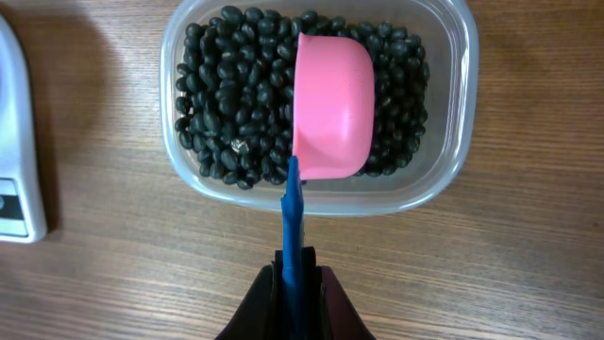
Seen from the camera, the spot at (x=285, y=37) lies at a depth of 0.165 m.
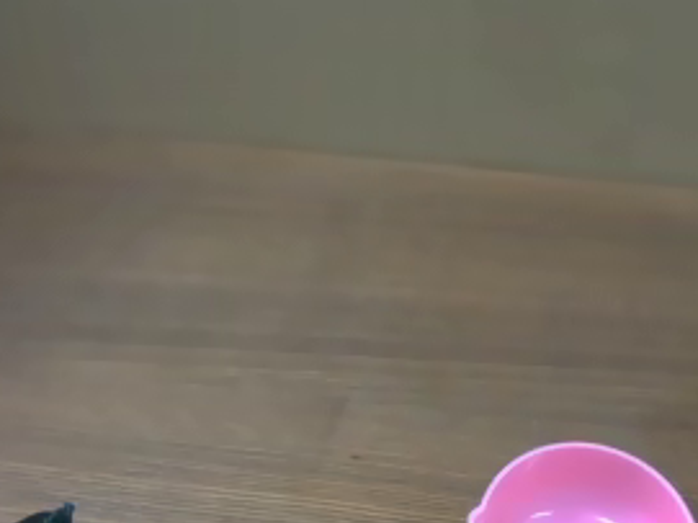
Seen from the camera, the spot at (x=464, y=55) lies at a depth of 0.586 m.
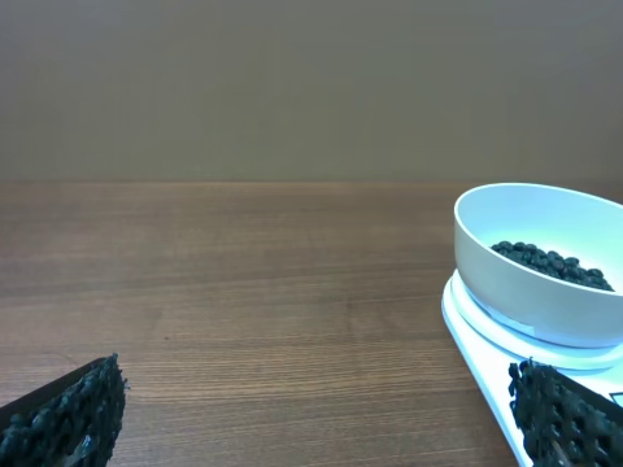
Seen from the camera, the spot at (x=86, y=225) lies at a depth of 0.493 m.
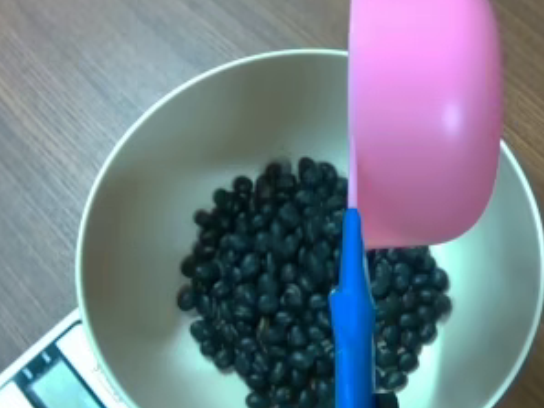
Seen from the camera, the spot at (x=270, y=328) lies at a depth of 0.254 m.
